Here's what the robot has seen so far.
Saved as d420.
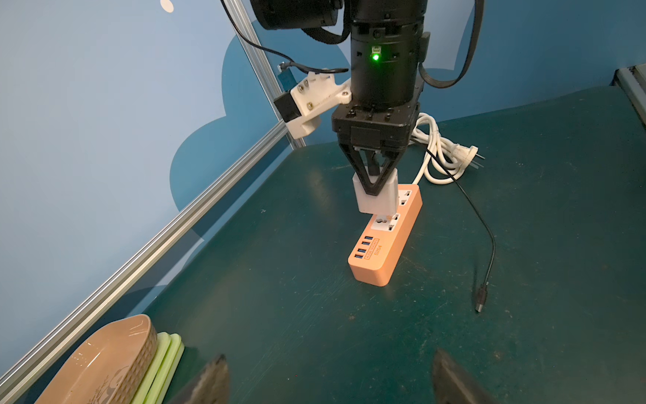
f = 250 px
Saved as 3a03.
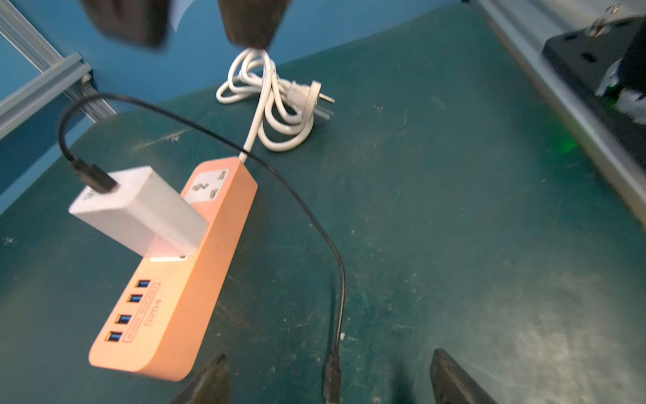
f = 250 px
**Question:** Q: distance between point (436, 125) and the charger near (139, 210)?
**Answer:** Approximately 216 mm.

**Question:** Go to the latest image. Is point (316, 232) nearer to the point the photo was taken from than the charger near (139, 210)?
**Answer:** No.

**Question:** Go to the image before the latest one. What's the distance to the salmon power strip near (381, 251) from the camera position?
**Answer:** Approximately 297 mm.

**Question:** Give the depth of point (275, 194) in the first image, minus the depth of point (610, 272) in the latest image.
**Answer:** 466 mm.

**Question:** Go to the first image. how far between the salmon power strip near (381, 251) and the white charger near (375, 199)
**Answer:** Approximately 60 mm.

